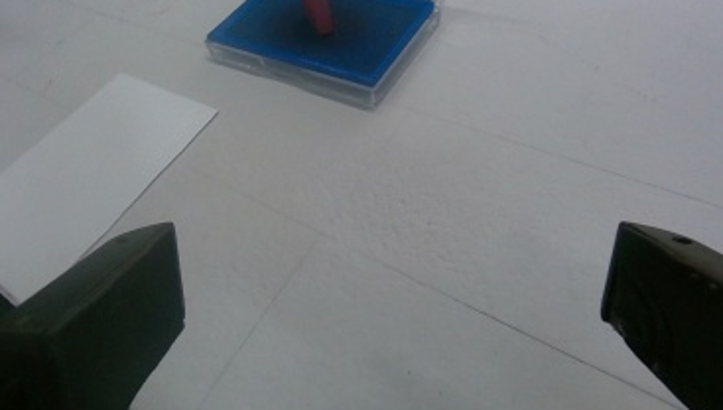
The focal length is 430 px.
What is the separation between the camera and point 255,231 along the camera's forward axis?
0.705ft

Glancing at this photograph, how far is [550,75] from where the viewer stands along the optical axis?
249 mm

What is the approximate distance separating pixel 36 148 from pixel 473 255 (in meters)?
0.284

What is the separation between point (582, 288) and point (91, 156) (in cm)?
28.2

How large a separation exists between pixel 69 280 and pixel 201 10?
33.4cm

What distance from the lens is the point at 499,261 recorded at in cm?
18.9

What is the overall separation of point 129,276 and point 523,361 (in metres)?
0.147

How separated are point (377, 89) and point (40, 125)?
23.7 centimetres

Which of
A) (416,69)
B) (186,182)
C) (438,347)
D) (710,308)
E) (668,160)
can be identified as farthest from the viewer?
(416,69)

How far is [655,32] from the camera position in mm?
257

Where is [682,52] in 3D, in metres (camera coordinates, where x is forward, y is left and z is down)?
(0.246, -0.182, -0.086)

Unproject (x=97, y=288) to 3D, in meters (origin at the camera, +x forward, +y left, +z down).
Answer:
(0.063, 0.040, 0.013)

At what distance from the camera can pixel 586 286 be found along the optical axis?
0.585 ft

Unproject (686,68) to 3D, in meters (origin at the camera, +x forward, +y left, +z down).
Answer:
(0.239, -0.178, -0.075)

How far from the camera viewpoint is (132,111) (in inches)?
11.13

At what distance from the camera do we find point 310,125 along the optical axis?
0.251 m

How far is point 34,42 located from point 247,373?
35.5 cm

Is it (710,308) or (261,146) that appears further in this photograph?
(261,146)

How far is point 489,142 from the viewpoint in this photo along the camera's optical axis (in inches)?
8.92

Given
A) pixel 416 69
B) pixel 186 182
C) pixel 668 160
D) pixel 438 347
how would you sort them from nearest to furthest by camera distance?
pixel 438 347 < pixel 668 160 < pixel 186 182 < pixel 416 69

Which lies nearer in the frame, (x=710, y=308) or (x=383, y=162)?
(x=710, y=308)

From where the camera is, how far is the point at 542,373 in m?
0.162

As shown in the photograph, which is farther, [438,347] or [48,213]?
[48,213]
